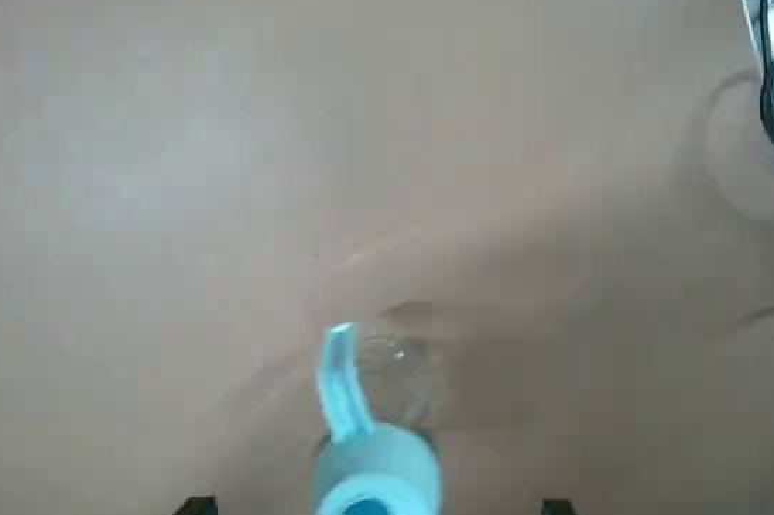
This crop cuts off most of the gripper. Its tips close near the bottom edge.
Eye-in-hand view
Operator: how far forward must the claw go to be level with the bottle at pixel 376,476
No need to be exact. Use a full sentence.
Robot: The approach depth from the fingertips to the bottle at pixel 376,476 is about 3 inches.
Operator: Determine whether the gripper is lined up with the bottle at pixel 376,476 to a tolerance of 0.5 inches.
Robot: no
